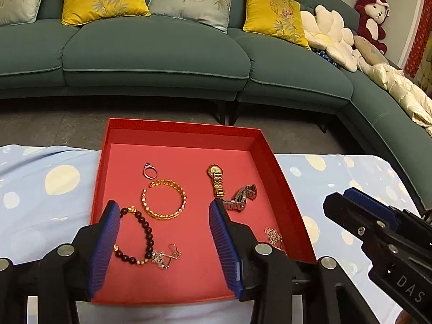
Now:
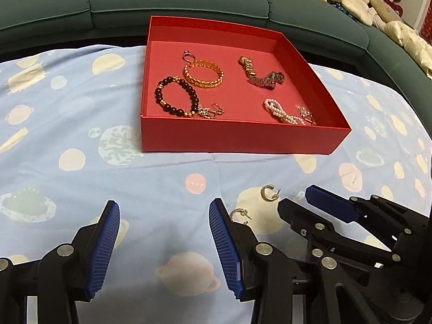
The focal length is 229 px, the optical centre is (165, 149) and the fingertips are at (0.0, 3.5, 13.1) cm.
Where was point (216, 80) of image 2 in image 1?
[176, 210]
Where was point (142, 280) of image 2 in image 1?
out of view
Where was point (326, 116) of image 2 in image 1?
[297, 246]
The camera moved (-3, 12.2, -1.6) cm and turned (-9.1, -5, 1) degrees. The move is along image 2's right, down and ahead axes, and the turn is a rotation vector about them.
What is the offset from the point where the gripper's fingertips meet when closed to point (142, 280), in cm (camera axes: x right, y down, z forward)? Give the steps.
Match in image 1: out of view, so can't triangulate
Depth ≈ 15.4 cm
Right of the camera ≈ -1.8 cm
Down from the camera ≈ 10.0 cm
Offset = (right, down, depth) - fingertips = (-1.8, 10.0, 15.4) - (0.0, 3.5, 13.1) = (-1.8, 6.5, 2.3) cm
Between the fingers? no
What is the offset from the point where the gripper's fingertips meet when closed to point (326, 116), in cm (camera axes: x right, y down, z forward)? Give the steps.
Match in image 1: (297, 246)
Lens distortion: too large to triangulate
Depth ≈ 24.2 cm
Right of the camera ≈ 21.0 cm
Down from the camera ≈ -4.3 cm
Offset = (right, down, depth) - fingertips = (21.0, -4.3, 24.2) - (0.0, 3.5, 13.1) = (21.0, -7.8, 11.1) cm
Between the fingers? no
